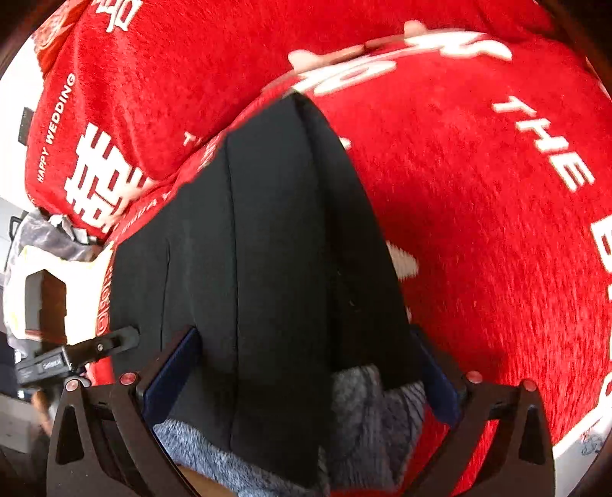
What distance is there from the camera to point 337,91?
0.765 feet

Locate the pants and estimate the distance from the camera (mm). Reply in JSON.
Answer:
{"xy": [275, 229], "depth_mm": 93}

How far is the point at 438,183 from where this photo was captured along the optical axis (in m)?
0.123

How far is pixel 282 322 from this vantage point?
8.5 centimetres

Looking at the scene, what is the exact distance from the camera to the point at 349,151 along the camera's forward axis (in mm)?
171

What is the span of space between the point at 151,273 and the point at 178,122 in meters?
0.347

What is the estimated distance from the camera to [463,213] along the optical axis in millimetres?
108

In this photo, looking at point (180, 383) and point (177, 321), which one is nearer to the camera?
point (180, 383)

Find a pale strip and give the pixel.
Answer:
[337, 57]

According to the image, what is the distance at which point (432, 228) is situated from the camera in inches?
4.54

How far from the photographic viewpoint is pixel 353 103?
203mm

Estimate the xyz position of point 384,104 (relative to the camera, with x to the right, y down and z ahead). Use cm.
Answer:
(8.0, -14.8, 17.8)

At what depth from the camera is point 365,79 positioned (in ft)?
0.723

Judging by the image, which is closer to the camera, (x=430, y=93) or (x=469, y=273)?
(x=469, y=273)

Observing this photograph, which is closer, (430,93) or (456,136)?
(456,136)

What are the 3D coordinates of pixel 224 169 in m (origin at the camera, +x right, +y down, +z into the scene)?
(-0.040, -0.048, 0.114)

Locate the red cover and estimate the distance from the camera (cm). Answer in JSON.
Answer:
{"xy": [478, 191], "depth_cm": 10.7}

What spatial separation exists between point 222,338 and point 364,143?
16.9cm

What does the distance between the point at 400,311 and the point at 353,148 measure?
0.460ft

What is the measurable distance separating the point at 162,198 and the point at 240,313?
0.527m
